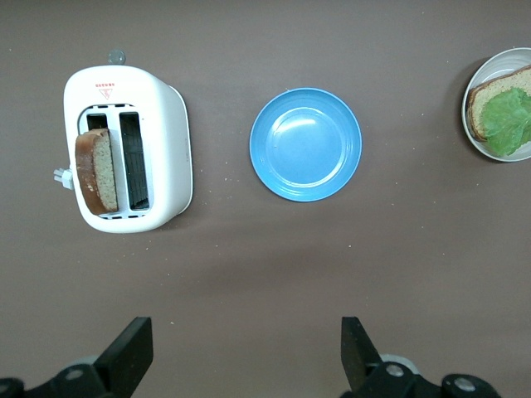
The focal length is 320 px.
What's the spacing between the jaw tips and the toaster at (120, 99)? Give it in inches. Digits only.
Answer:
14.2
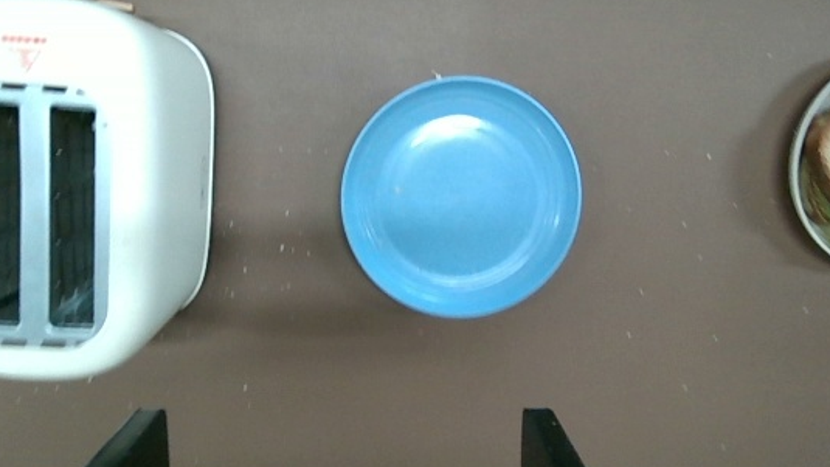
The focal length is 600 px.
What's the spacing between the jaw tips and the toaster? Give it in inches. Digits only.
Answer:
10.5
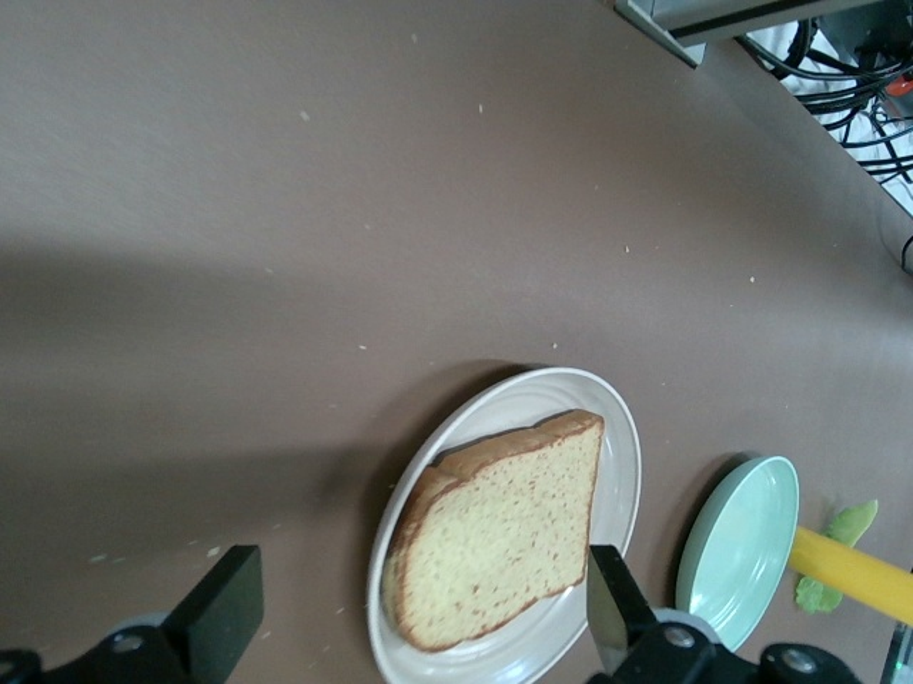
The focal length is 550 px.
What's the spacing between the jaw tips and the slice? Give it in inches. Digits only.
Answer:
5.1
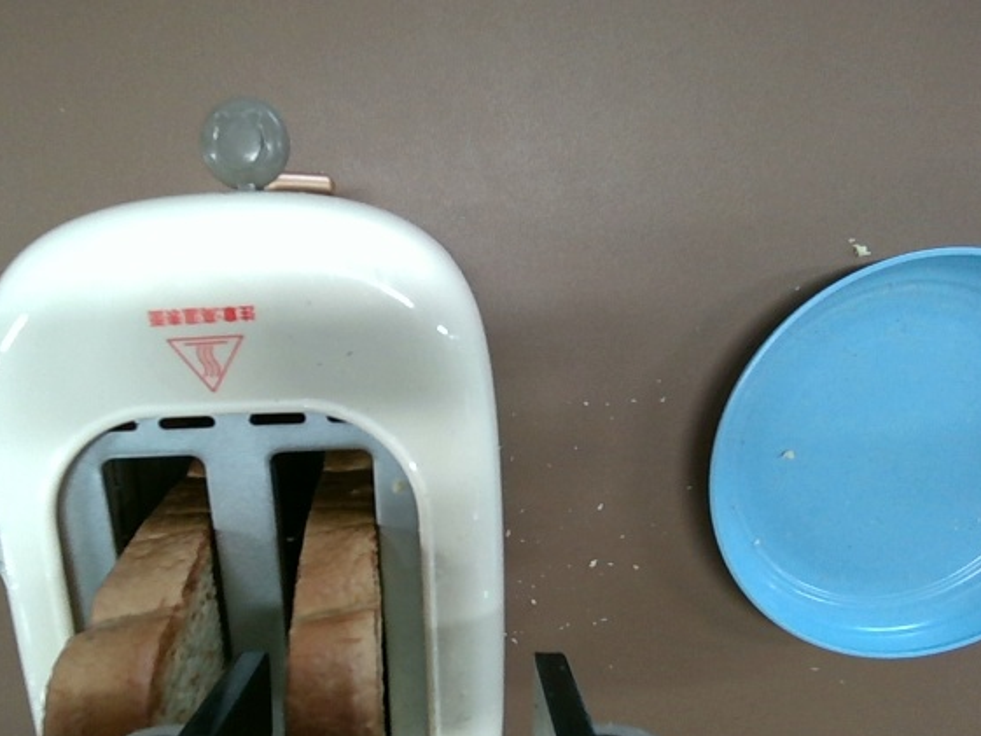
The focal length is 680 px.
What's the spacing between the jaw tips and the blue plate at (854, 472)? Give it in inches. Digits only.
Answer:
10.7
